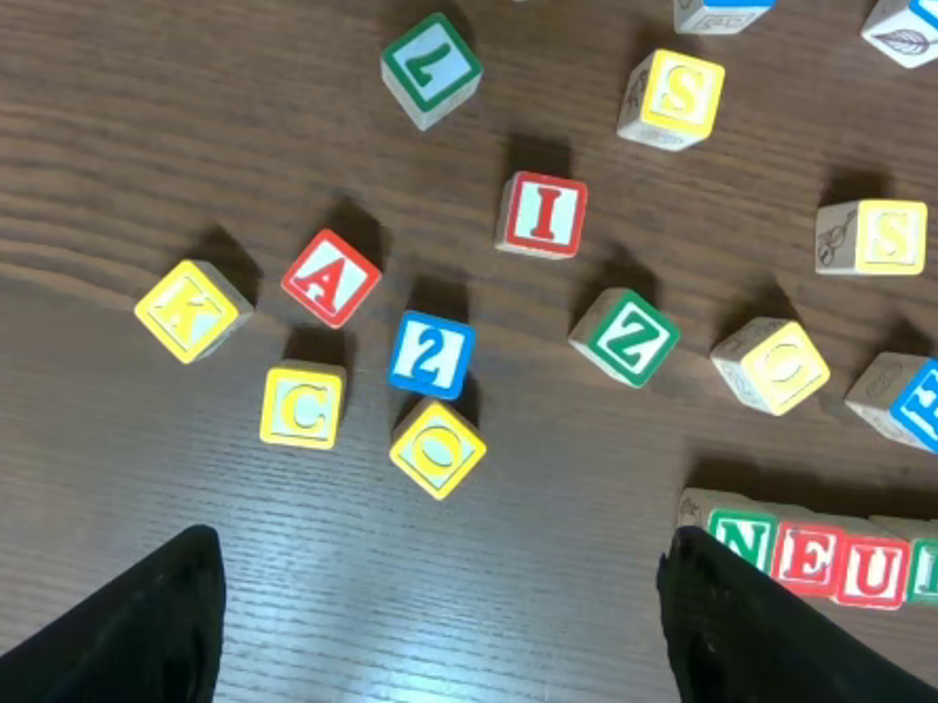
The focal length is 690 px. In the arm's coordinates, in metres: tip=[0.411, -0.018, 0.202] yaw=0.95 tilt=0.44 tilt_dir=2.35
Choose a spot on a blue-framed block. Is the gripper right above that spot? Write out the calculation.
Blue-framed block: at (417, 383)
Spot straight below the gripper: (398, 389)
Error right in the image ≈ 0.006 m
Error up in the image ≈ 0.007 m
Image right, in the arm's axes = (cos(yaw), sin(yaw)) = (cos(0.95), sin(0.95)) = (0.582, 0.813)
Image up, in the arm's axes = (-sin(yaw), cos(yaw)) = (-0.813, 0.582)
Move = error right × image right + error up × image up = 0.006 × (0.582, 0.813) + 0.007 × (-0.813, 0.582) = (-0.002, 0.009) m
Target = tip + move = (0.411, -0.018) + (-0.002, 0.009) = (0.409, -0.009) m
Distance to move = √((-0.002)² + 0.009²) = 0.009 m
Lined up (within 0.02 m)? 0.009 < 0.02, so yes
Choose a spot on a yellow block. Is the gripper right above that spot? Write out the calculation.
Yellow block: at (440, 446)
Spot straight below the gripper: (398, 389)
Error right in the image ≈ 0.016 m
Error up in the image ≈ -0.019 m
Image right, in the arm's axes = (cos(yaw), sin(yaw)) = (cos(0.95), sin(0.95)) = (0.582, 0.813)
Image up, in the arm's axes = (-sin(yaw), cos(yaw)) = (-0.813, 0.582)
Move = error right × image right + error up × image up = 0.016 × (0.582, 0.813) + (-0.019) × (-0.813, 0.582) = (0.025, 0.002) m
Target = tip + move = (0.411, -0.018) + (0.025, 0.002) = (0.436, -0.016) m
Distance to move = √(0.025² + 0.002²) = 0.025 m
Lined up (within 0.02 m)? 0.025 ≥ 0.02, so no
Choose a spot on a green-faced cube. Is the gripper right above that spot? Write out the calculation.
Green-faced cube: at (429, 66)
Spot straight below the gripper: (398, 389)
Error right in the image ≈ 0.010 m
Error up in the image ≈ 0.130 m
Image right, in the arm's axes = (cos(yaw), sin(yaw)) = (cos(0.95), sin(0.95)) = (0.582, 0.813)
Image up, in the arm's axes = (-sin(yaw), cos(yaw)) = (-0.813, 0.582)
Move = error right × image right + error up × image up = 0.010 × (0.582, 0.813) + 0.130 × (-0.813, 0.582) = (-0.100, 0.084) m
Target = tip + move = (0.411, -0.018) + (-0.100, 0.084) = (0.311, 0.066) m
Distance to move = √((-0.100)² + 0.084²) = 0.131 m
Lined up (within 0.02 m)? 0.131 ≥ 0.02, so no
